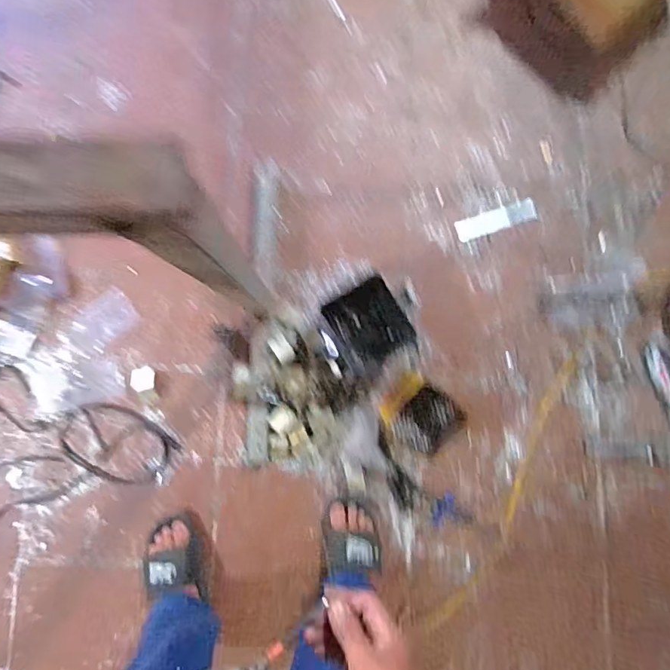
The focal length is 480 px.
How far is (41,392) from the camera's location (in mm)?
1011

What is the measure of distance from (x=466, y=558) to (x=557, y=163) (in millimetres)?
886

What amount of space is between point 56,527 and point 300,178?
0.896 meters

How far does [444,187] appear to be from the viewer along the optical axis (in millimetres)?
1076

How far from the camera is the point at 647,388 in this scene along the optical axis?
1.097m

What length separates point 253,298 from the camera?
1.018 metres

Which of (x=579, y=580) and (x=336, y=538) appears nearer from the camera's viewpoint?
(x=336, y=538)

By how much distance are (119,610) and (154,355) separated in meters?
0.511

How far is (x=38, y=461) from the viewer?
3.344 ft

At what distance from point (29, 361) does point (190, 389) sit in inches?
13.77

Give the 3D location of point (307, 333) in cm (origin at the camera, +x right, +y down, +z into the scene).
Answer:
(-6.1, -1.0, 102.8)

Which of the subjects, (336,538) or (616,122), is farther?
(616,122)

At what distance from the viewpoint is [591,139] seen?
111.0 cm

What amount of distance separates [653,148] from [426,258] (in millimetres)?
646

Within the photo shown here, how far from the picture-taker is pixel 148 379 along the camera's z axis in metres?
1.028

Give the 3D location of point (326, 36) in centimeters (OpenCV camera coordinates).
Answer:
(-2.0, -70.6, 105.5)

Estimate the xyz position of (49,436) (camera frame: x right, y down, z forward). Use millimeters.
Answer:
(-604, 207, 1017)

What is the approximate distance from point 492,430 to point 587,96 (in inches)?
31.24

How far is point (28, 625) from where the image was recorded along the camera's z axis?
101.4 cm

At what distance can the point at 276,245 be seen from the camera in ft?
3.391
